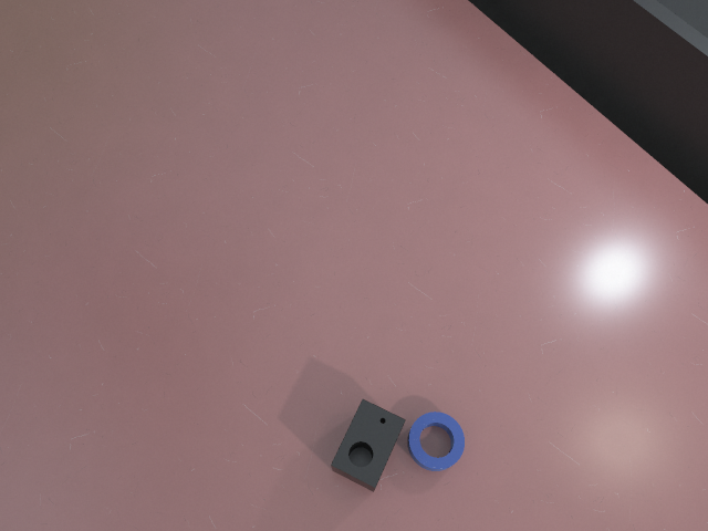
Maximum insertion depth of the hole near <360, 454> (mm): 37 mm
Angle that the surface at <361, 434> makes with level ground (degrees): 0°
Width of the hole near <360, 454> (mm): 22 mm
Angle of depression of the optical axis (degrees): 66°
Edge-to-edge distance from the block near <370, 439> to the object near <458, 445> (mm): 8 mm
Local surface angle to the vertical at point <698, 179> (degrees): 0°
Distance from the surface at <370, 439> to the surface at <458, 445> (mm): 89 mm
